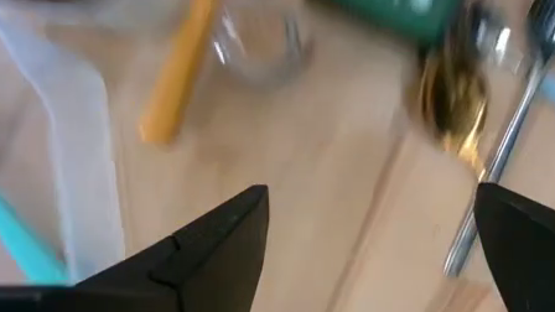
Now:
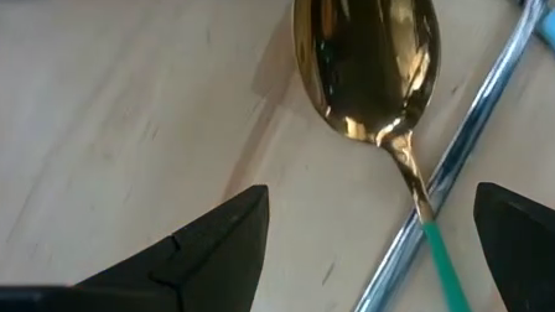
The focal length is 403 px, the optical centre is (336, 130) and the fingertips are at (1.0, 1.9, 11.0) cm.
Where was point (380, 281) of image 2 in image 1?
[462, 240]
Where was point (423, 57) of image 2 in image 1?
[482, 101]
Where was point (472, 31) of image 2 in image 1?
[501, 95]
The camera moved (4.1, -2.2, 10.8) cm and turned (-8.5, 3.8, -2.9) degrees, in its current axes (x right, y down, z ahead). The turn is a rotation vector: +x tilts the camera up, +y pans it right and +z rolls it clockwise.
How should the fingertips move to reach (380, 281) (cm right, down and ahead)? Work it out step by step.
In image 1: (462, 240)
Lens distortion: small
With the camera's turn undone = (462, 240) rotated by (8.5, -3.8, 2.9) degrees = (426, 182)
Shift in y = 182 - 281 = -99 px
Pixels from centre = 182 - 130 = 52 px
Depth = (focal length * move down - pixels from centre * move ahead) / shift = (403 * (-2.2) - 52 * 10.8) / (-99) = (-886.6 - 561.6) / (-99) = -1448.2 / (-99) = 14.6 cm
Right of the camera = (x - centre x) * depth / focal length = (380 - 336) * 14.6 / 403 = 1.6 cm
Down from the camera = (y - centre y) * depth / focal length = (281 - 130) * 14.6 / 403 = 5.5 cm
From the fingertips = (right, down, depth) - fingertips = (1.6, 5.5, 14.6) - (1.0, 1.9, 11.0) = (0.6, 3.6, 3.6) cm
Between the fingers? no
